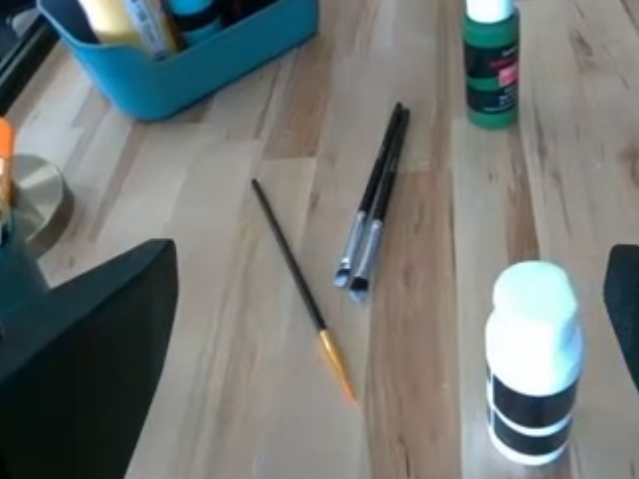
Side to side, the width of the white-capped bottle @ (535, 329) is about 32 mm.
Between the green bottle @ (489, 25) and the white-capped bottle @ (535, 329), the more distant from the lens is the green bottle.
The camera depth at the black label @ (529, 413) is 236 mm.
